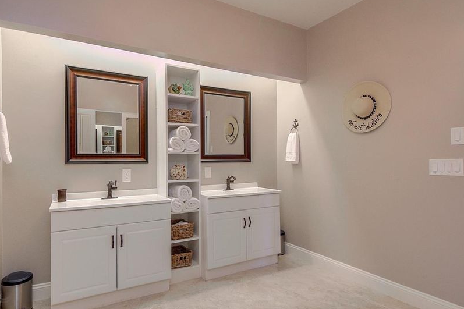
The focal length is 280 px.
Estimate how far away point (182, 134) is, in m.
2.986
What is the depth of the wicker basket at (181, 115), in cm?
305.1
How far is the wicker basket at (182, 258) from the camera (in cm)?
294.1
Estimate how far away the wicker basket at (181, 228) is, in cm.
295.1
